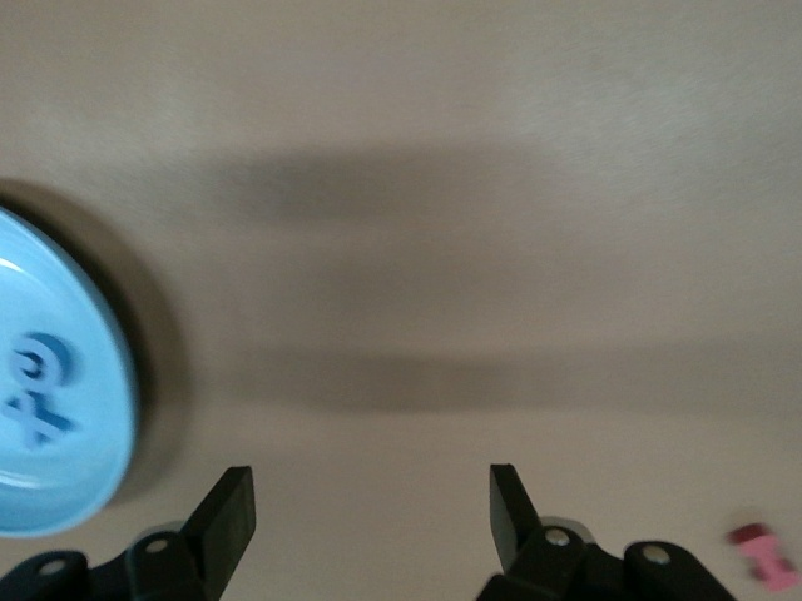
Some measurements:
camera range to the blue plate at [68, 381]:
259 mm.
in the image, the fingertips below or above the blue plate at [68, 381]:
Below.
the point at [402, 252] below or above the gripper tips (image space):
Above.
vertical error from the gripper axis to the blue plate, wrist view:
Up by 6 mm.
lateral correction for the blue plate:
Left.
